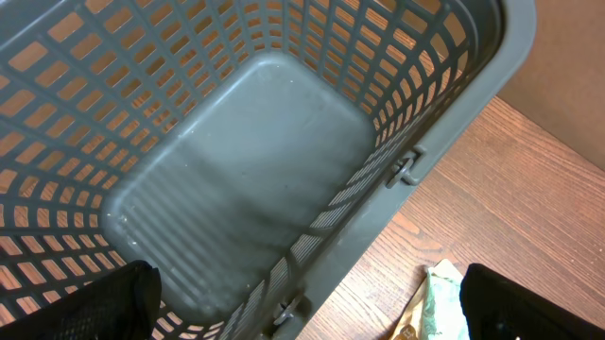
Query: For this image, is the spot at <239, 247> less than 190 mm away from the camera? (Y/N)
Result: N
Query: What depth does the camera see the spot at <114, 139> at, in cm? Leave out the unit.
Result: 35.1
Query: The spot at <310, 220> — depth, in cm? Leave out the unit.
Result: 42.2
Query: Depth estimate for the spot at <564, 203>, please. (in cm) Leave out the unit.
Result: 45.3
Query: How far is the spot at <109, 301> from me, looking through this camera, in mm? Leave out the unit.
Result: 77
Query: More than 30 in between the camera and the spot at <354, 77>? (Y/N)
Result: N
